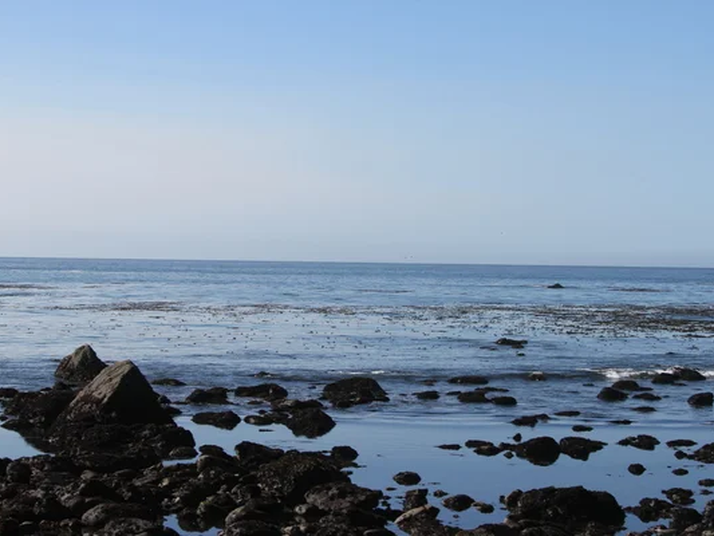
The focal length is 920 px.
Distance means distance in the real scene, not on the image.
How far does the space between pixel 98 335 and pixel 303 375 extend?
1855cm

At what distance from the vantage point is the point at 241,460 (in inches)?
790

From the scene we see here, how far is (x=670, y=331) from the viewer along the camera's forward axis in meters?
57.7

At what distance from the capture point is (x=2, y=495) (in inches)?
661

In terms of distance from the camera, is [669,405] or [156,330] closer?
[669,405]

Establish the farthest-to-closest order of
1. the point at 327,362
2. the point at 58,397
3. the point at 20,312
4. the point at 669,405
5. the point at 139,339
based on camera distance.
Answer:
the point at 20,312 > the point at 139,339 > the point at 327,362 > the point at 669,405 > the point at 58,397

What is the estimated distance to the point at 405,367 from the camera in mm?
38246

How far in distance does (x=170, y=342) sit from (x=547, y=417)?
24810 millimetres

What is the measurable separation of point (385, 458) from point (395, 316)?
47.1 meters

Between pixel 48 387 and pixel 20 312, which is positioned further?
pixel 20 312

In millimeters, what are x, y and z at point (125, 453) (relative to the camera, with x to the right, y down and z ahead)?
(-5187, 4153, 20578)

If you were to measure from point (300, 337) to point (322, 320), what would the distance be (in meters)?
11.9

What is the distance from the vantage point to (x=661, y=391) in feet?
106

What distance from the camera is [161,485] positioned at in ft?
58.0

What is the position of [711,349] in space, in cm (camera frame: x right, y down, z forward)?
(1839, 420, 4801)

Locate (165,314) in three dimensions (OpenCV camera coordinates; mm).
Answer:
(-13788, 3329, 66209)

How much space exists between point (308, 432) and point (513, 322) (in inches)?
1670

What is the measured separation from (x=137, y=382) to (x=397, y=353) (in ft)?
68.4

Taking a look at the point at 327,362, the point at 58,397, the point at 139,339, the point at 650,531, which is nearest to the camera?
the point at 650,531

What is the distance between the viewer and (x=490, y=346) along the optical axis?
47370mm

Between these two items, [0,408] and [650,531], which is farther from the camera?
[0,408]

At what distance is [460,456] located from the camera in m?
21.2

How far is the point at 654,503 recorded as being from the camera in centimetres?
1691
